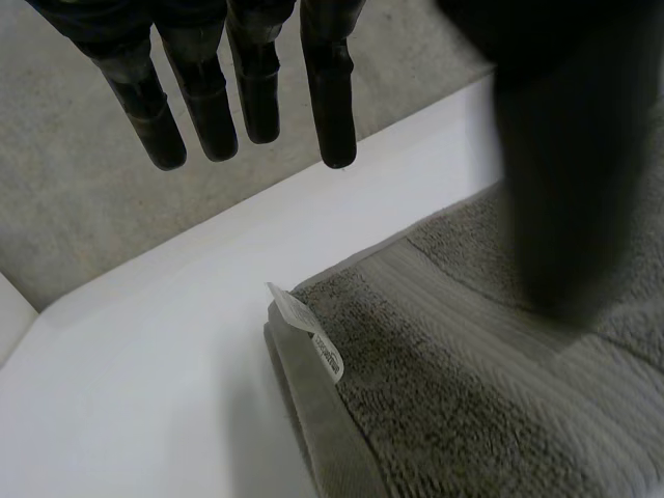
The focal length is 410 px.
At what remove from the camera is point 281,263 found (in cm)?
38.7

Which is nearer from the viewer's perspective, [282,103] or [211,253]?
[211,253]

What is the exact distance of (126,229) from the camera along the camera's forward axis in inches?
23.25

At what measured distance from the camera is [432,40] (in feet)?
2.180

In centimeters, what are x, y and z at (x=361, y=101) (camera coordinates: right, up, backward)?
(4.6, 24.4, -65.4)

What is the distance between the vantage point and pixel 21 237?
1.803 feet

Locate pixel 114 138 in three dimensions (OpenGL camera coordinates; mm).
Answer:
(-298, 156, -551)

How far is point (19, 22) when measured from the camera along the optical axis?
0.483 meters

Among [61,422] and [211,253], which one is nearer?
[61,422]

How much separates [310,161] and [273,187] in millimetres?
75

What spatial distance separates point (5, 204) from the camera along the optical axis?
532 mm

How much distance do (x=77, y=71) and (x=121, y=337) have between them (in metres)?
0.362

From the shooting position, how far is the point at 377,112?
0.668 metres

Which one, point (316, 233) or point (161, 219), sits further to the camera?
point (161, 219)

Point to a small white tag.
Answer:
(330, 358)

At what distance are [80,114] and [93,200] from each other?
11.5 cm

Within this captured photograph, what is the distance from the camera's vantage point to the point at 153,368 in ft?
1.023

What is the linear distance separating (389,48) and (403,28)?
1.46 inches
